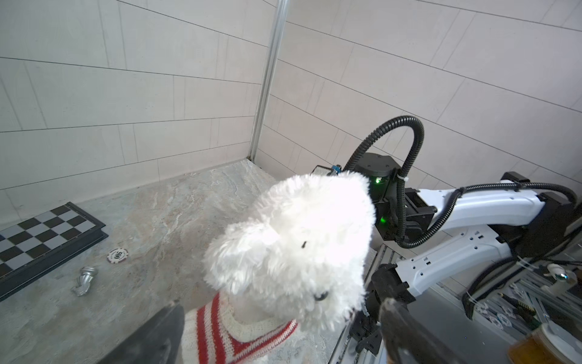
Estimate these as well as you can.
1. The red-and-white striped knit sweater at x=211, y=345 is on the left or the right of the end effector?
left
2. How far must the end effector move forward until its tips are level with the red-and-white striped knit sweater in cm?
4.5
